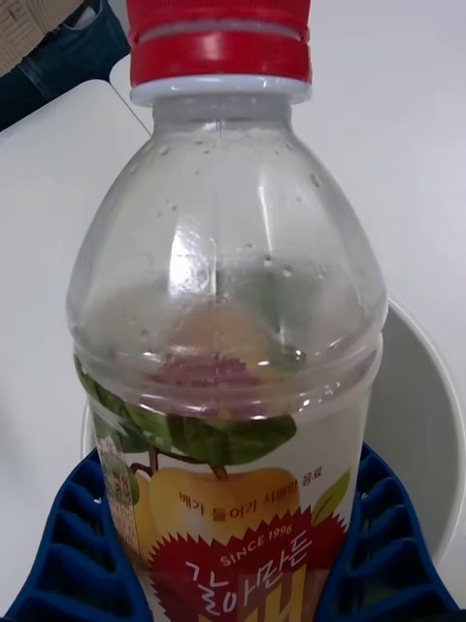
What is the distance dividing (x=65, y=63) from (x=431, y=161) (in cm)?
57.7

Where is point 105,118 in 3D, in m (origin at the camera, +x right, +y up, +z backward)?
(-0.190, 0.302, -0.583)

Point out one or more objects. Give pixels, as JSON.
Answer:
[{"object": "bottle", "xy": [227, 321]}]

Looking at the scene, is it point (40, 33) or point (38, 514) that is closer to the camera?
point (38, 514)

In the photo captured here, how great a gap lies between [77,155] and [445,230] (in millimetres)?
518

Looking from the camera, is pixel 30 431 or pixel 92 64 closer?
pixel 30 431

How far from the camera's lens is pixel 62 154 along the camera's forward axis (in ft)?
1.883

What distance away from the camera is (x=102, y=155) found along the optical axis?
0.562 m

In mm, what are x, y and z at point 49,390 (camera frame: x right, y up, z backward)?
(-218, -93, -463)

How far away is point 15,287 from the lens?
1.688ft

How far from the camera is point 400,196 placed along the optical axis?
1.552 feet

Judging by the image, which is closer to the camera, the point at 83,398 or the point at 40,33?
the point at 83,398

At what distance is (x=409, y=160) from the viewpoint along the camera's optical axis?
1.593 ft

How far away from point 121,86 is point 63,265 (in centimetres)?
31.1

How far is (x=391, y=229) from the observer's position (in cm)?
46.2

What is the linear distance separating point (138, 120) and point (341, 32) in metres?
0.332

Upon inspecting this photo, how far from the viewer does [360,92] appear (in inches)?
20.80

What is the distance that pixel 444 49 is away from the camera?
52.7cm
